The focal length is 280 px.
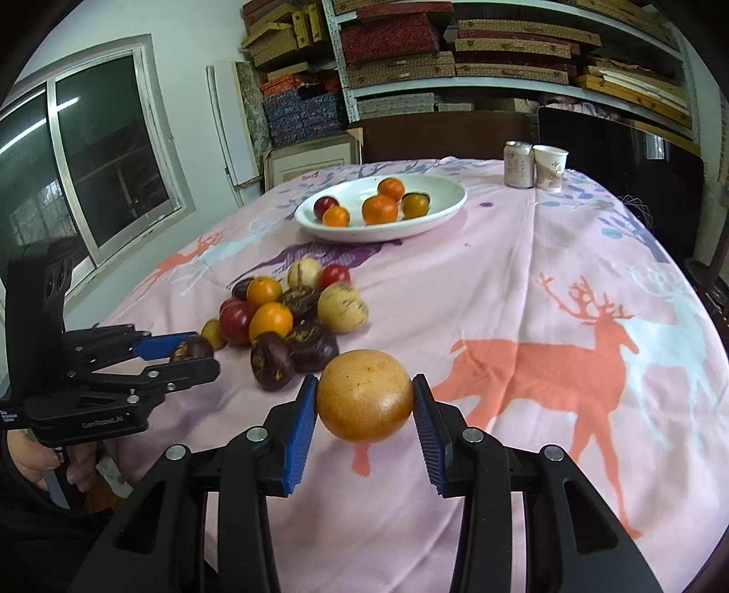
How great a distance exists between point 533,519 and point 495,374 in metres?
0.125

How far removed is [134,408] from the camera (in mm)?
97

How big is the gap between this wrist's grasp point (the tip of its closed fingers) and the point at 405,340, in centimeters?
8.6

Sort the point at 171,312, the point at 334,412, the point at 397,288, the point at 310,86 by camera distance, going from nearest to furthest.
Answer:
the point at 334,412 → the point at 397,288 → the point at 171,312 → the point at 310,86

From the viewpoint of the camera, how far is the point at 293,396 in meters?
0.183

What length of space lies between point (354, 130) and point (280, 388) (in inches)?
54.92

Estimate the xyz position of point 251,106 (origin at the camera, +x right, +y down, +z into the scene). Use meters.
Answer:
(-0.712, -1.262, 1.281)

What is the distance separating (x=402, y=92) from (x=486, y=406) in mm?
1480

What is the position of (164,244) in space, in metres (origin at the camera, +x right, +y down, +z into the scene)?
(-0.995, -0.329, 1.094)

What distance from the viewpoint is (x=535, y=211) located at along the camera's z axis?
35.3 centimetres

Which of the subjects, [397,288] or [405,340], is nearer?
[405,340]

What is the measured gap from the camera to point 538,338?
18.1cm

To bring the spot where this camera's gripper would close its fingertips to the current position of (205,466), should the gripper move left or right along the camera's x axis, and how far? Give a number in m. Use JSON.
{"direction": "left", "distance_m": 0.048}

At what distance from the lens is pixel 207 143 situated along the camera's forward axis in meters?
1.151

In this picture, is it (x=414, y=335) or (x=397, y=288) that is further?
(x=397, y=288)

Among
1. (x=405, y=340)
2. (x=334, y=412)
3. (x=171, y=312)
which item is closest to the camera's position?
(x=334, y=412)

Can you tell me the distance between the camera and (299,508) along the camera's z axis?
11.6 centimetres

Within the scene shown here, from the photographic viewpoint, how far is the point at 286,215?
51.2 centimetres

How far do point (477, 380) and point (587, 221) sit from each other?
0.319m

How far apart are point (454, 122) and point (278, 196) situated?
0.929m

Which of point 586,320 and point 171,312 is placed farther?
point 171,312

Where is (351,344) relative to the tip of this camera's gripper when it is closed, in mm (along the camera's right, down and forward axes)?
(-13, -11, 87)

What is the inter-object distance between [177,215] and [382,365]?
154.2 cm

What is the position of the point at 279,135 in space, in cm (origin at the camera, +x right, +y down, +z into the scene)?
(-55.2, -111.2, 146.6)

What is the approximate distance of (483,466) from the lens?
0.196 ft

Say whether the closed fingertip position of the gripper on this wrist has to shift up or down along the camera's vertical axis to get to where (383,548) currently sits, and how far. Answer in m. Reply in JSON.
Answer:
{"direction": "down", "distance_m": 0.070}

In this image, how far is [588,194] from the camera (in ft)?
1.240
